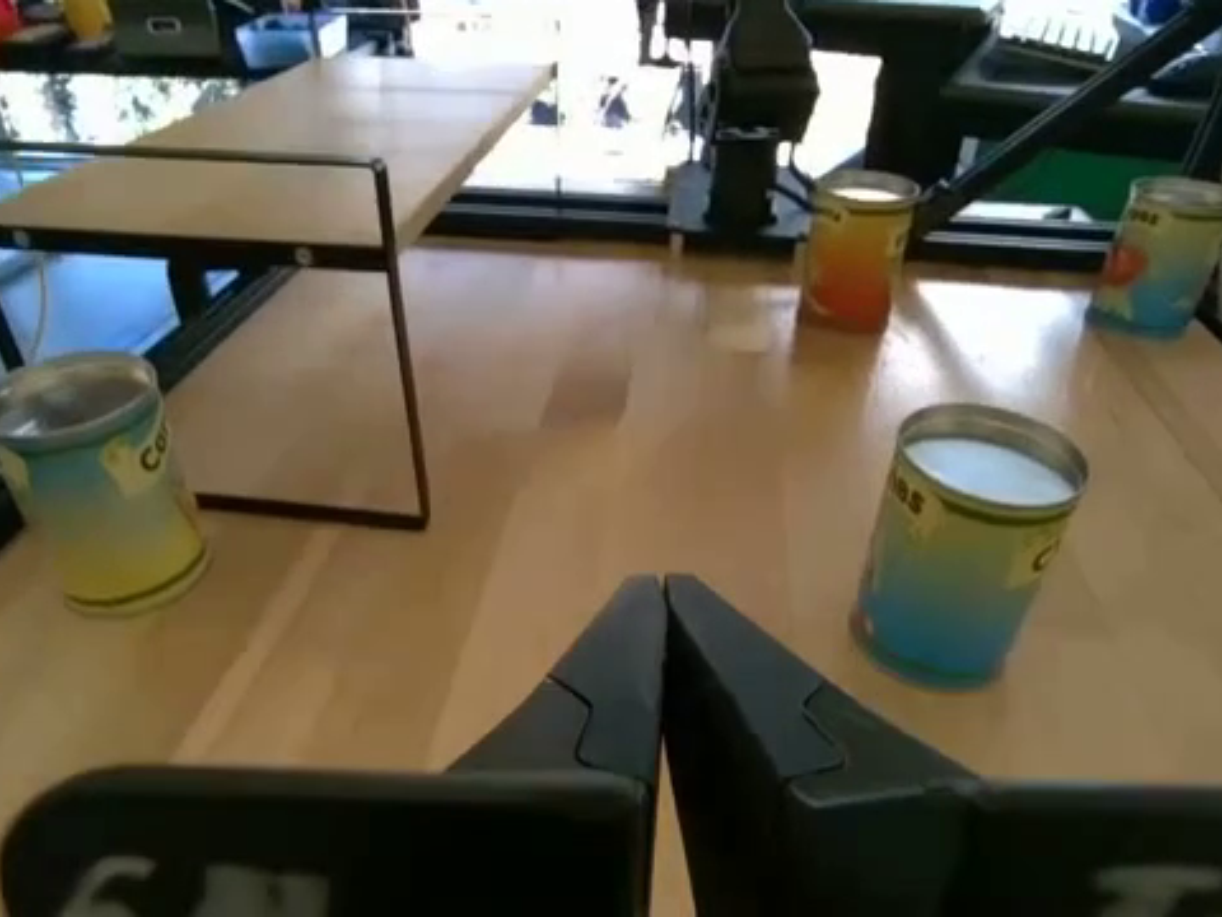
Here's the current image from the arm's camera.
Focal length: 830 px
What distance separates the yellowish can near (92, 480) from the yellow-and-blue can near (968, 541)? Give it in cm. Answer in a sentence.

The distance of the yellowish can near (92, 480) from the yellow-and-blue can near (968, 541) is about 33.4 cm.

Give the true size of the yellow-and-blue can near (968, 541) along its longest axis. Give it in cm. Answer in a sentence.

Based on the photo, the length of the yellow-and-blue can near (968, 541) is estimated at 11.1 cm.

Give an estimate of the overall length of the yellowish can near (92, 480). Give it in cm. Answer in a sentence.

The actual length of the yellowish can near (92, 480) is close to 11.6 cm.

